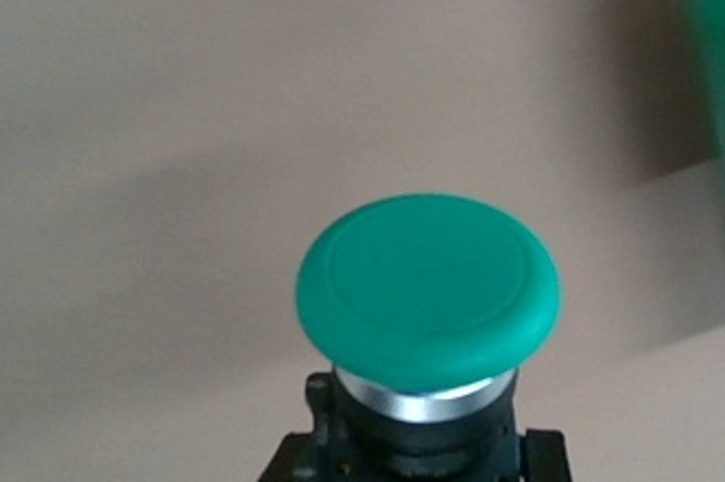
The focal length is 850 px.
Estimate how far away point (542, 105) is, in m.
0.272
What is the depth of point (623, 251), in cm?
30.0
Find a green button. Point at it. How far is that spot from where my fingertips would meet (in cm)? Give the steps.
Where the fingertips would meet: pixel (423, 479), depth ~ 16.4 cm
Green button: pixel (429, 291), depth ~ 12.2 cm
Forward = object depth - fingertip depth = 12.2 - 16.4 = -4.2 cm
Right of the fingertips ~ 0.4 cm
Down from the fingertips ~ -4.3 cm
Distance = sqrt(forward**2 + right**2 + down**2) = sqrt((-4.2)**2 + 0.4**2 + (-4.3)**2) = 6.0 cm
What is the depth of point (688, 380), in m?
0.330
